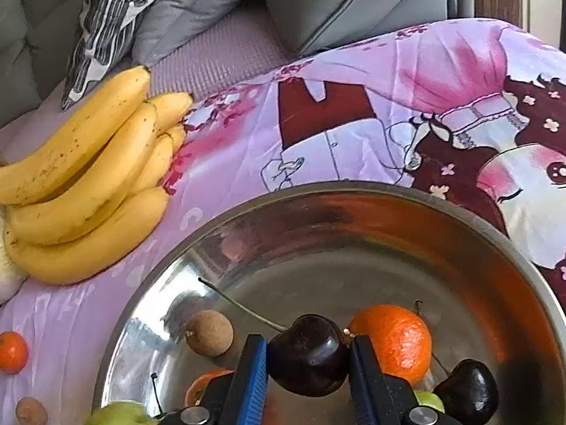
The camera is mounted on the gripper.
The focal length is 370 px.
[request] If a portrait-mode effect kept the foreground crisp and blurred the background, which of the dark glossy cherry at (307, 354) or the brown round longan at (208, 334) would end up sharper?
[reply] the dark glossy cherry
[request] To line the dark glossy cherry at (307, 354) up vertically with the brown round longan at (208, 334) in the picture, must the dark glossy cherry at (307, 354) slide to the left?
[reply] yes
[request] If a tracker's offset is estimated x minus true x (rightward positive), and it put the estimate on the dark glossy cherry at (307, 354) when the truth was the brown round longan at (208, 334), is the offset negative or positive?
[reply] positive
